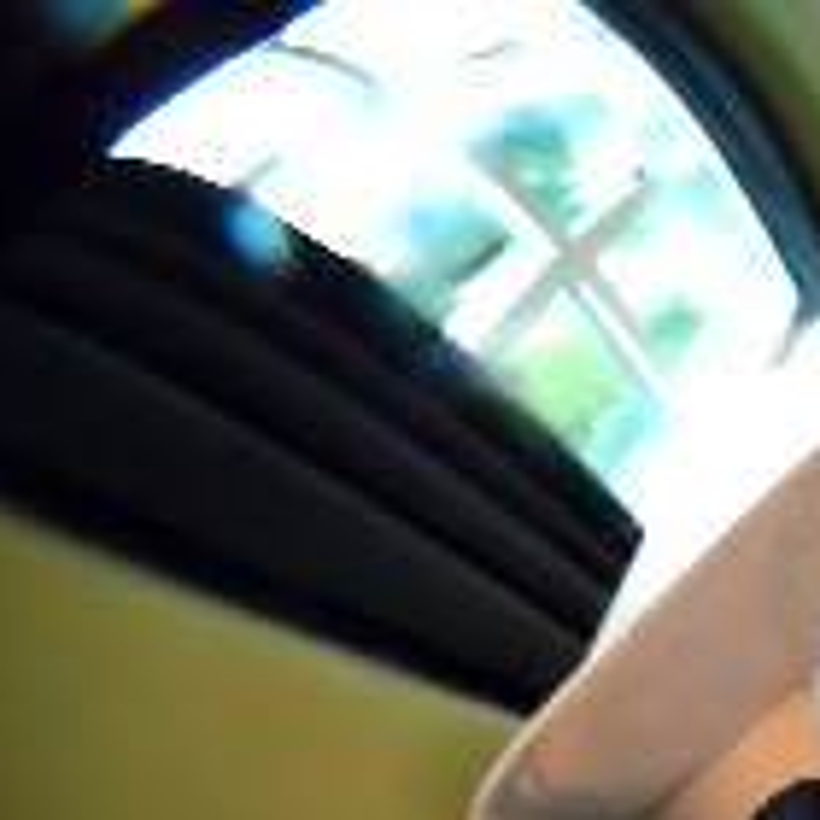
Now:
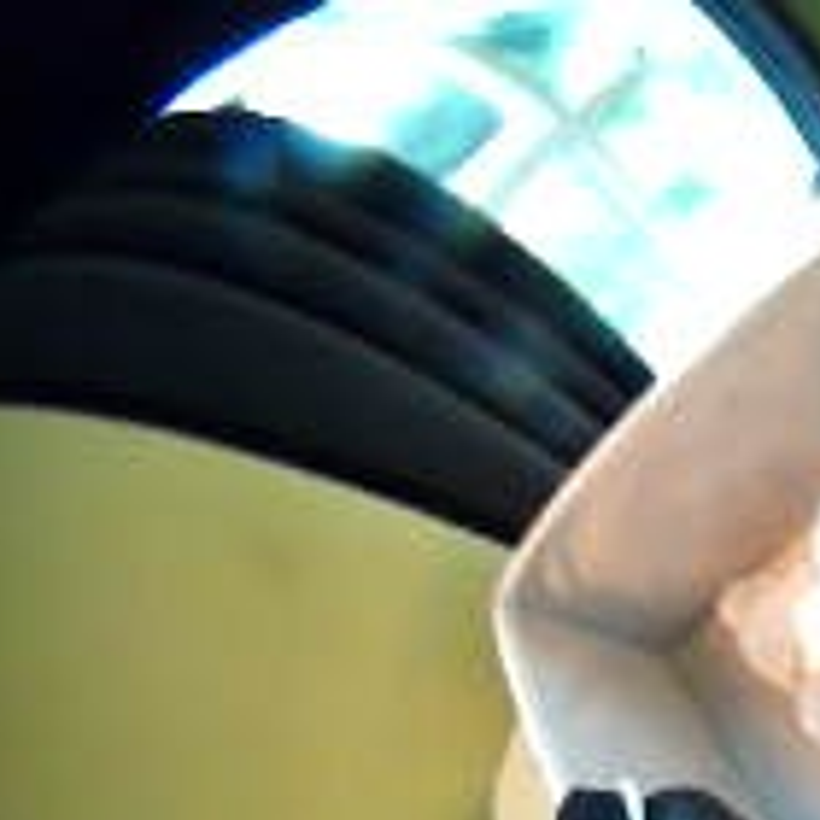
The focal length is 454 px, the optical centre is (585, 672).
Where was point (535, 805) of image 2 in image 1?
out of view
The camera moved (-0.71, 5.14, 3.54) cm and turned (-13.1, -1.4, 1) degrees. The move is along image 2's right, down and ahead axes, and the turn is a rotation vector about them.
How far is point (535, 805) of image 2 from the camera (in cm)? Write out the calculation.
In image 1: out of view, so can't triangulate
Depth by eye ≈ 47.7 cm
